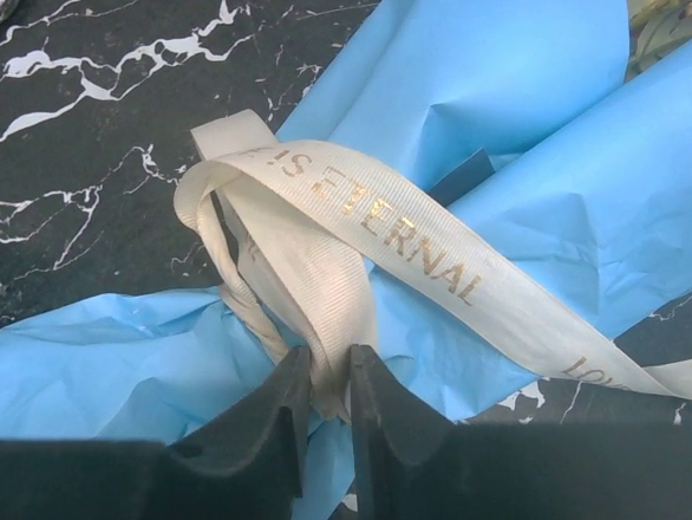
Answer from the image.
How far are the pincers' tips from the creased light blue paper sheet at column 671, row 171? Reply in plain English.
Answer:
It's 4.4 inches.
